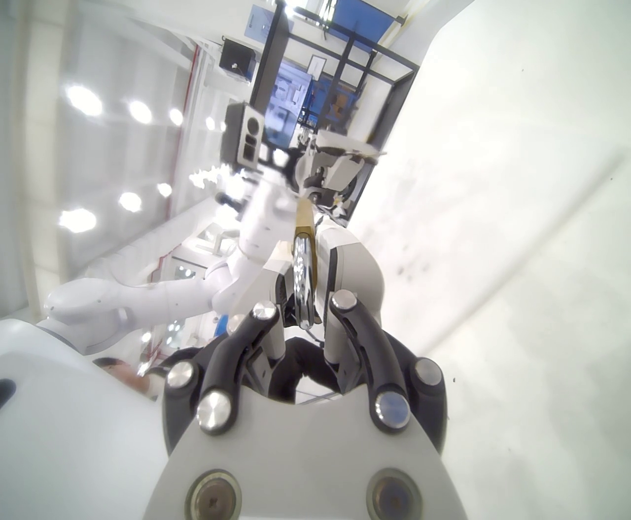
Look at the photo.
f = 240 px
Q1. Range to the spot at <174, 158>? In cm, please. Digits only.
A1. 460.0

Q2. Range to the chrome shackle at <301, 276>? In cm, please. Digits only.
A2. 11.0

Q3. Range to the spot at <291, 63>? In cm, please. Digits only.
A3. 326.4

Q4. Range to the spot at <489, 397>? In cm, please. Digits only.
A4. 15.8

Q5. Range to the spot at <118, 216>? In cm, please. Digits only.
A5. 381.3

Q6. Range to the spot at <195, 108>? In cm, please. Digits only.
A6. 433.9

